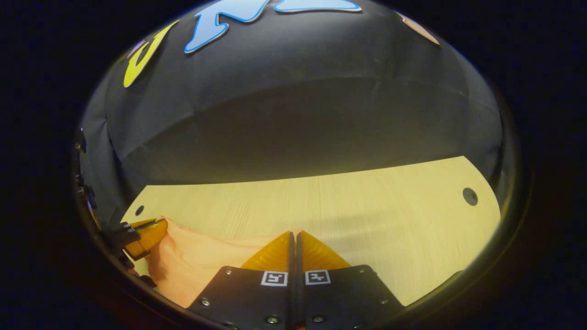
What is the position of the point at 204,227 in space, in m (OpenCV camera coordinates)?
(-0.168, 0.124, 0.218)

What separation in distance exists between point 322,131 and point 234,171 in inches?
8.48

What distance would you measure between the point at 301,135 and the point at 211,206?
244 mm

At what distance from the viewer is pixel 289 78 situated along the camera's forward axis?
187mm

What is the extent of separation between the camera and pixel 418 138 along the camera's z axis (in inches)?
8.55

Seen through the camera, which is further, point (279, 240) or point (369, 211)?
point (369, 211)

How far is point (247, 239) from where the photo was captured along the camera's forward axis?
0.191 m

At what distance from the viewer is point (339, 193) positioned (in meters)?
0.239

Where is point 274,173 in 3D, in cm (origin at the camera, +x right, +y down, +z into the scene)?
(-4.2, 1.0, 30.3)

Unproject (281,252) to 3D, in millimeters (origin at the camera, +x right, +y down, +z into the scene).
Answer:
(-10, 76, 100)

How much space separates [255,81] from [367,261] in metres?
0.330

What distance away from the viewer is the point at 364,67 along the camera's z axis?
158 millimetres

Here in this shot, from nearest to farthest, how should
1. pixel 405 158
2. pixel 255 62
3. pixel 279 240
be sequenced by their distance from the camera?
pixel 279 240 < pixel 255 62 < pixel 405 158

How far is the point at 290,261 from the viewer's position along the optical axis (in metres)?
0.087

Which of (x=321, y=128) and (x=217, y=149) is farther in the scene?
(x=217, y=149)

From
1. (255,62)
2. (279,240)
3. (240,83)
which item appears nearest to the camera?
(279,240)

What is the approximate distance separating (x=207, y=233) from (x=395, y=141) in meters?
0.396

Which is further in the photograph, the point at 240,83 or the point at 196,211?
the point at 196,211

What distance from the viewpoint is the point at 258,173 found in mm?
309

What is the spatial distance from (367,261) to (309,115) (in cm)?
25.2

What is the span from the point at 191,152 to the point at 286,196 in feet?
0.847

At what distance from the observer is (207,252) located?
0.171m

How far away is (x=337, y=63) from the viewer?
0.162m
